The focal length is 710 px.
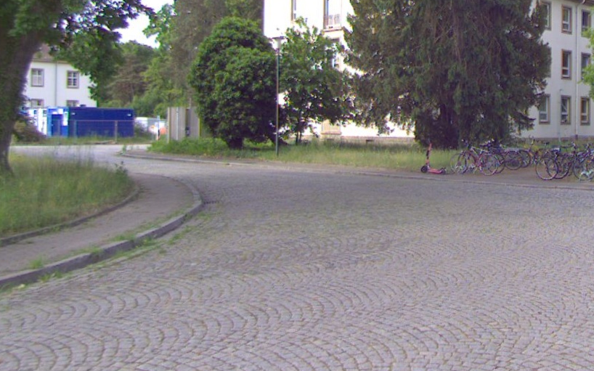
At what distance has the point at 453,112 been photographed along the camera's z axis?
34326 mm

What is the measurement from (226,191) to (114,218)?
562cm

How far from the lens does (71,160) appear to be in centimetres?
1955

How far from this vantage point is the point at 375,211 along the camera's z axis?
12245mm

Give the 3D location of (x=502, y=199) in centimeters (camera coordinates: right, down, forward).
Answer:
(397, 28, 1349)

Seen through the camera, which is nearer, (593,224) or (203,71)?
(593,224)

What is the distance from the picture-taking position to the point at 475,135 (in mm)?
29757

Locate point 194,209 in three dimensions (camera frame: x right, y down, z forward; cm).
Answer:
(-176, 39, 1341)

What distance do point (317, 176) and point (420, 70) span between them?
10819 millimetres

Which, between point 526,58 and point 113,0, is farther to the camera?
point 526,58

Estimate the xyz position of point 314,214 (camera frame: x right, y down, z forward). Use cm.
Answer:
(31, 46, 1200)

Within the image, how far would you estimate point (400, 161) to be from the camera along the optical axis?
86.5 feet

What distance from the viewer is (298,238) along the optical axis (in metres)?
9.75

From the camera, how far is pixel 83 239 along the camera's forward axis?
32.2 ft

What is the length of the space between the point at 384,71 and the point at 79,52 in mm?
21583

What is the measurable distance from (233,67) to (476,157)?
1529 cm

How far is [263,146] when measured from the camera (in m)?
34.5

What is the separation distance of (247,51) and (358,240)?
27510mm

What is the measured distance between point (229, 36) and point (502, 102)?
14.8 metres

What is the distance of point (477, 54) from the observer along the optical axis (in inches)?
1143

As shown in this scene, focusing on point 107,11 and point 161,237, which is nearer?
point 161,237

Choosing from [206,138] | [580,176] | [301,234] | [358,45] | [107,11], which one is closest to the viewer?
[301,234]

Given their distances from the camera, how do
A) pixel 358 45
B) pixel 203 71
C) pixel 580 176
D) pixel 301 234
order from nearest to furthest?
pixel 301 234 < pixel 580 176 < pixel 358 45 < pixel 203 71
